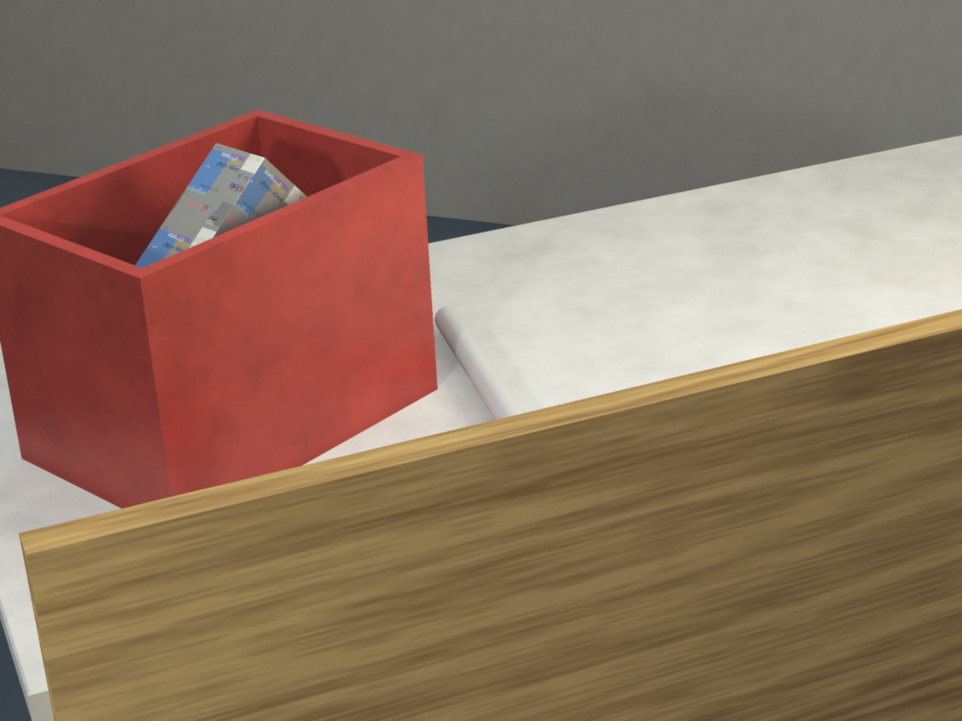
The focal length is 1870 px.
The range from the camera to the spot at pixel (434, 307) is 6 feet.
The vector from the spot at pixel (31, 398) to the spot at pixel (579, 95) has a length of 9 feet.
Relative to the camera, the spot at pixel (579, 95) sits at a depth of 13 feet.
